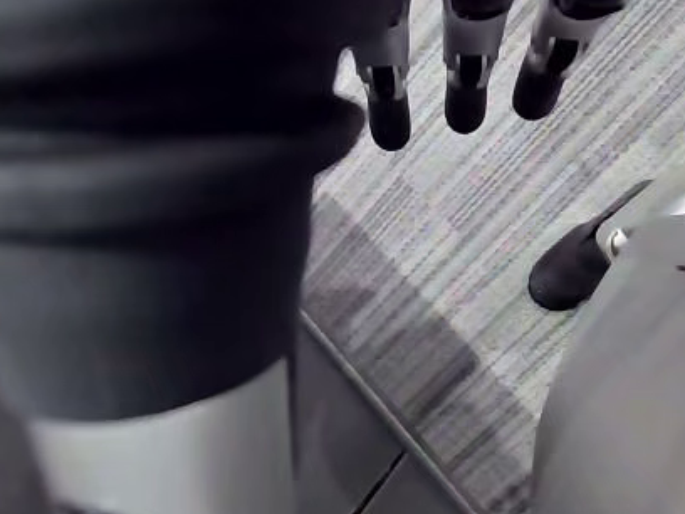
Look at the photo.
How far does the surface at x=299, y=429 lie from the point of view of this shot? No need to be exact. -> ~34 centimeters
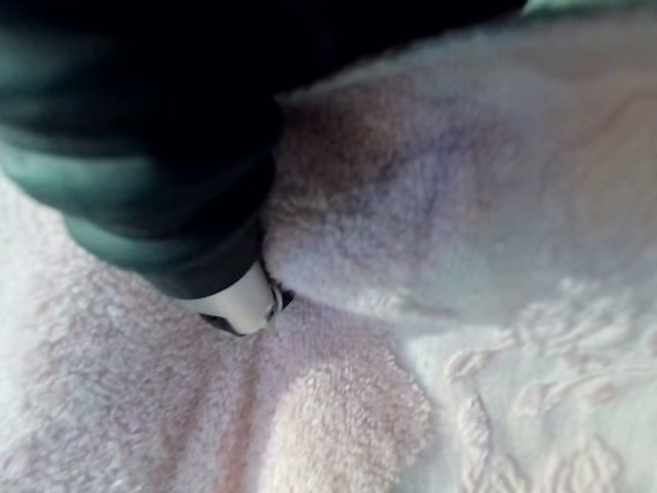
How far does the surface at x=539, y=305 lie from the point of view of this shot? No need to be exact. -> ~10 centimeters
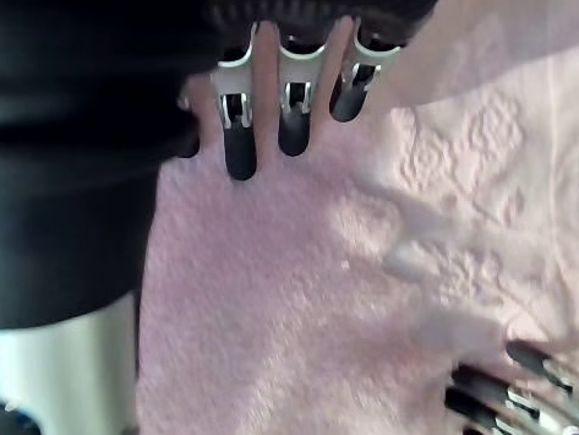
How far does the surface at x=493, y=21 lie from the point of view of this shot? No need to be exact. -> ~21 centimeters
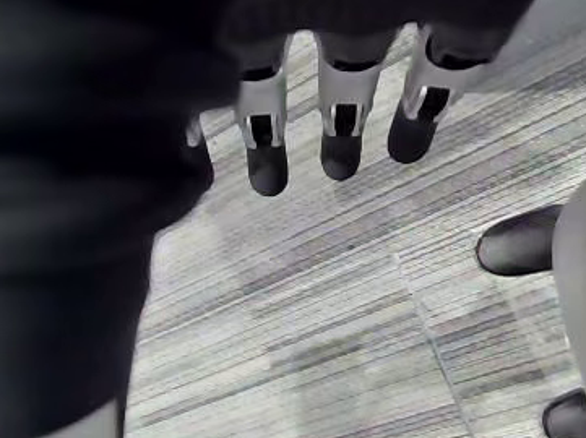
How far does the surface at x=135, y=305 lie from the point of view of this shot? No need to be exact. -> ~6 centimeters
